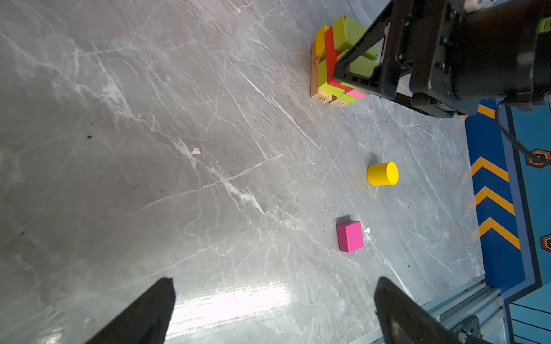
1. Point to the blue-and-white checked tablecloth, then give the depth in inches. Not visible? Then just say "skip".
skip
2. In this picture, how far from the camera is the spot at pixel (398, 342)?
3.2 inches
3. For the spot at pixel (271, 220) and the spot at pixel (383, 88), whose distance to the camera is larger?
The spot at pixel (271, 220)
4. Find the tower. Give the pixel, then the depth in inches. Not visible? Then just say "skip".
(326, 81), 9.5 inches
